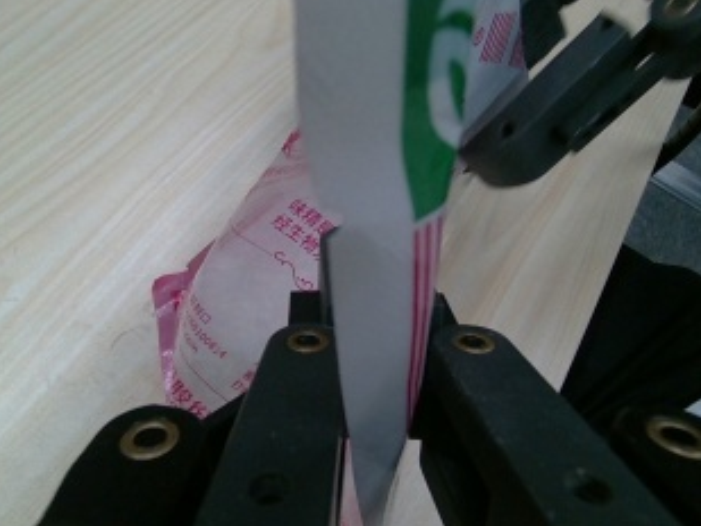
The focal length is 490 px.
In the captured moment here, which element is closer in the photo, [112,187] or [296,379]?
[296,379]

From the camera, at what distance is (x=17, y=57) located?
0.27 metres

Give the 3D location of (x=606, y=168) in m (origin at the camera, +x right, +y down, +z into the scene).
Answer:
(0.160, -0.059, 0.315)

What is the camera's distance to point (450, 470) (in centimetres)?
7.2

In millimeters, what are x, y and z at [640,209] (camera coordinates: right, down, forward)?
(677, -125, 1178)

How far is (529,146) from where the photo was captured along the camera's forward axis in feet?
0.38

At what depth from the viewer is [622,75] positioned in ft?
0.37

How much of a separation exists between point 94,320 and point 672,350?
35.0 centimetres

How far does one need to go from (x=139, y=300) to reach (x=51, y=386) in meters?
0.05

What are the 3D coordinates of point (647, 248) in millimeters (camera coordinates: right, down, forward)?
(669, -33, 1137)

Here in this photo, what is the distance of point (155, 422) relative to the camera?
6.2 centimetres

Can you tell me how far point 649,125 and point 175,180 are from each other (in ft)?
1.02

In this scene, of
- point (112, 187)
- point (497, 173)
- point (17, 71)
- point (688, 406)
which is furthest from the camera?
point (688, 406)

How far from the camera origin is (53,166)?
246 mm

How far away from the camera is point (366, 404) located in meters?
0.07

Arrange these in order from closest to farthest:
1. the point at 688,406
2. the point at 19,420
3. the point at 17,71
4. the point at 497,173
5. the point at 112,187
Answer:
the point at 497,173
the point at 19,420
the point at 112,187
the point at 17,71
the point at 688,406

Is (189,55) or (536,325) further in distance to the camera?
(189,55)

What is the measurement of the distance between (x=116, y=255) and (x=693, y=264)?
4.171 feet

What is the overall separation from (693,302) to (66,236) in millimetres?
391

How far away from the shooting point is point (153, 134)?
0.27 m

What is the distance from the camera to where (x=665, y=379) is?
33.0cm

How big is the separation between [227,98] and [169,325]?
0.14 meters

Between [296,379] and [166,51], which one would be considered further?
[166,51]
